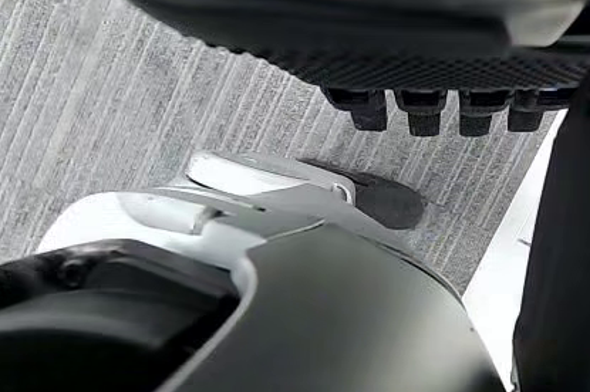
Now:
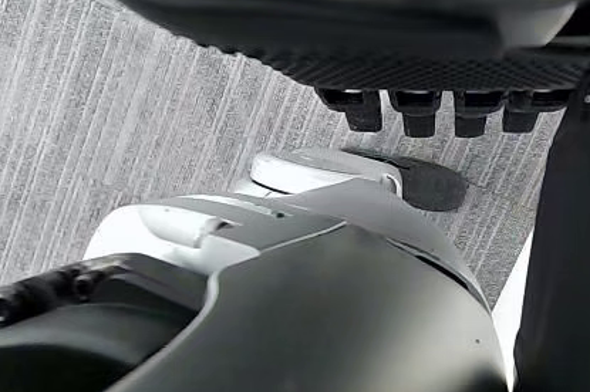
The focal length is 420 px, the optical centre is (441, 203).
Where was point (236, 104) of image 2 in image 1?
[185, 108]
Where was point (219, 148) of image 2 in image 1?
[164, 153]
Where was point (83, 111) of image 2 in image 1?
[13, 107]
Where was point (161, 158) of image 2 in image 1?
[98, 161]
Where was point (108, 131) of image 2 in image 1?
[40, 130]
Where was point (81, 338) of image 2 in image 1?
moved
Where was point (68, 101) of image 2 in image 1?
out of view
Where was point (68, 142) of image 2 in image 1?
out of view
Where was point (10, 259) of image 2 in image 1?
out of view
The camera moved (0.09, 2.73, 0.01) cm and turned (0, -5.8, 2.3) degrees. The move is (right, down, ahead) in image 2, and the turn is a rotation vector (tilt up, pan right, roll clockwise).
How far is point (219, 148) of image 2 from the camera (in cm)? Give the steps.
Match in image 1: (164, 153)
Lens distortion: small
Corrected for the turn = (164, 153) rotated by (0, 5.8, -2.3) degrees = (220, 166)
Shift in y = 166 - 148 = 18 px
Pixels from centre = 166 - 203 = -37 px
Depth = (focal length × move down - pixels from centre × move ahead) / shift = (420 × 2.73 - (-37) × 0.01) / 18 = (1146.6 - (-0.37)) / 18 = 1146.97 / 18 = 63.7 cm
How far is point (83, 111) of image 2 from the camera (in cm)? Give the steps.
Match in image 1: (13, 107)
Lens distortion: too large to triangulate
Estimated depth ≈ 61.3 cm
